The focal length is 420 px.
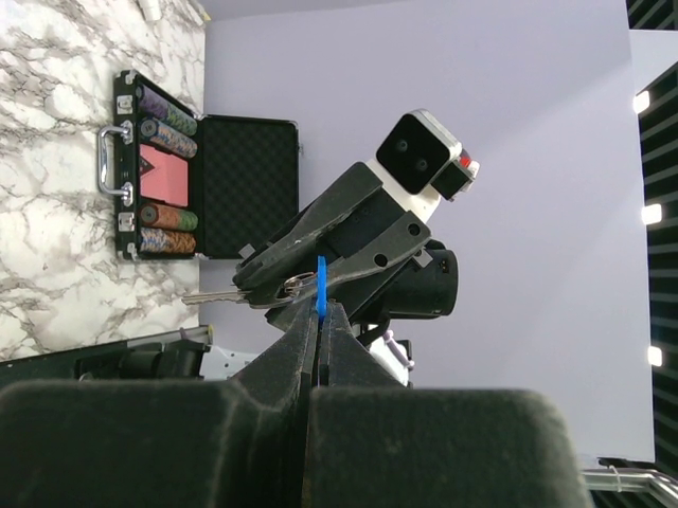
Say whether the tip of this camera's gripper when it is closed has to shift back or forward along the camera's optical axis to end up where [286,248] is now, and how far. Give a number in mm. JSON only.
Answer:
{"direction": "forward", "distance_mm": 50}

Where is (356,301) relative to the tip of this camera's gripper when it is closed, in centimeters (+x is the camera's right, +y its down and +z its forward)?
(1.5, 0.6, 9.2)

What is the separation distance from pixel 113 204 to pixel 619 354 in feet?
3.221

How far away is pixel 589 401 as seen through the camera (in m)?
0.838

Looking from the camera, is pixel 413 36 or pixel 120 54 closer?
pixel 120 54

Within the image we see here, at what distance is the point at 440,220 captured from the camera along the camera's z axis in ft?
2.963

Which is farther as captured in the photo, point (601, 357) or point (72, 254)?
point (601, 357)

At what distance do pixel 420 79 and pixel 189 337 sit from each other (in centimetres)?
75.8

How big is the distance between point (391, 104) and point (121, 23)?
54.4 cm

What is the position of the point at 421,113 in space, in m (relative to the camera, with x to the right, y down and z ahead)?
(0.051, -0.093, 0.265)

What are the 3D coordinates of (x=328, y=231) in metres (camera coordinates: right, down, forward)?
(-0.008, -0.016, 0.244)

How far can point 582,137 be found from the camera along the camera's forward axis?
0.875 metres

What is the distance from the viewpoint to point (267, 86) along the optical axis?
0.981m

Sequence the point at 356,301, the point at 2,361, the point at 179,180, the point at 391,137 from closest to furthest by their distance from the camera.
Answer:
the point at 356,301 → the point at 391,137 → the point at 2,361 → the point at 179,180

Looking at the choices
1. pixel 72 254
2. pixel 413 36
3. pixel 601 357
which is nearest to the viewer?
pixel 72 254

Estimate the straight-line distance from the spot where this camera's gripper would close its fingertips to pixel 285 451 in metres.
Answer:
0.094

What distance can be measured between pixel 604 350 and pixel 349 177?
32.72 inches

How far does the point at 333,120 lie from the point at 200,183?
0.332 meters

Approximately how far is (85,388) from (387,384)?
5.6 centimetres

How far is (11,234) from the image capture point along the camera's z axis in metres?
0.470

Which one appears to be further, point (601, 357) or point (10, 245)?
point (601, 357)

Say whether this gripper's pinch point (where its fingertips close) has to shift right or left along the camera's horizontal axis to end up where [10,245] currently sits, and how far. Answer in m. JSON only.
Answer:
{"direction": "left", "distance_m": 0.373}

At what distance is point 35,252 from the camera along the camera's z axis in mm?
501

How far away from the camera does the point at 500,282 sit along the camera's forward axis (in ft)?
2.877

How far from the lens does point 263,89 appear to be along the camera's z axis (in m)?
0.981

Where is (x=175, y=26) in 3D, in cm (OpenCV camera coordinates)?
(-33.8, -47.1, 83.3)

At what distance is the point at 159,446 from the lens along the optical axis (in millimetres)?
30
